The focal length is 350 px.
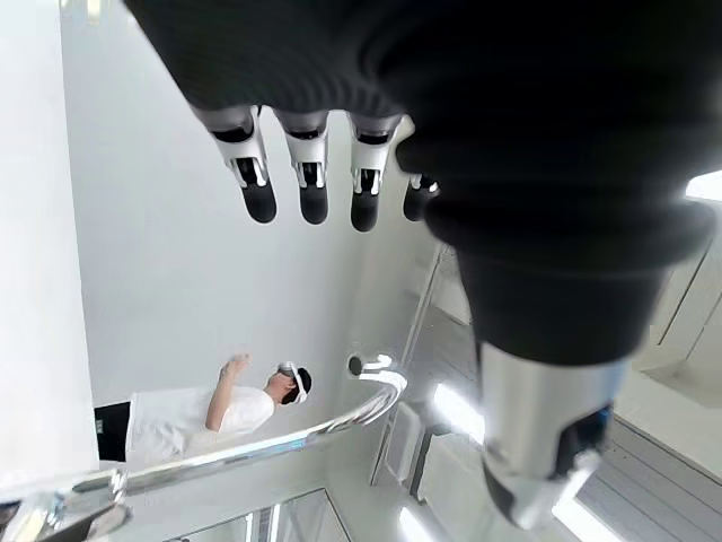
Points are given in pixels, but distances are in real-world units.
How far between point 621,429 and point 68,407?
222.2 cm

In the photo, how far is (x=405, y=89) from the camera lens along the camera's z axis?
0.182 feet

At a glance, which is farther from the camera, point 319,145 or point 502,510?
point 319,145

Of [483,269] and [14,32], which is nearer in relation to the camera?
[483,269]

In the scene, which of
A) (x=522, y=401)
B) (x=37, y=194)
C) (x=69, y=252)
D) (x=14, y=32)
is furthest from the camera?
(x=69, y=252)

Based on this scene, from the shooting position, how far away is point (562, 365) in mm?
64

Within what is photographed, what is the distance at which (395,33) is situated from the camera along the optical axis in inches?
1.99

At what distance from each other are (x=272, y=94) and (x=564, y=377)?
3.24 inches

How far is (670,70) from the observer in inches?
1.58

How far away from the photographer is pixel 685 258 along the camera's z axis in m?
0.052

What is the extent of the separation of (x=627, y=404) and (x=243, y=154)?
2.139m

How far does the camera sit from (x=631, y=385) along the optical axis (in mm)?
1706

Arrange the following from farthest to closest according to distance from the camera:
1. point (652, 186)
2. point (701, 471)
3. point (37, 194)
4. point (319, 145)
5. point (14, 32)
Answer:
1. point (701, 471)
2. point (37, 194)
3. point (14, 32)
4. point (319, 145)
5. point (652, 186)

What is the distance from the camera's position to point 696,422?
148.0 centimetres

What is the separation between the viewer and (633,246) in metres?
0.050

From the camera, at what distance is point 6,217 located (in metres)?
0.458

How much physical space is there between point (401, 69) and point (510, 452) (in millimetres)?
79

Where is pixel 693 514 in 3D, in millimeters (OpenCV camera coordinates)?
(1431, 985, 1538)

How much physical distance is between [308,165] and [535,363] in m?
0.132

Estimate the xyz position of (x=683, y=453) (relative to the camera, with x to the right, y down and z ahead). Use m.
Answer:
(1.361, 0.703, 1.525)

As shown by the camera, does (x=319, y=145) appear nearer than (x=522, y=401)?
No

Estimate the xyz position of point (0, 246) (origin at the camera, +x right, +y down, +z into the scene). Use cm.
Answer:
(-46.6, -5.6, 44.4)

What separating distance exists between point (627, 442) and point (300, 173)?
7.300ft
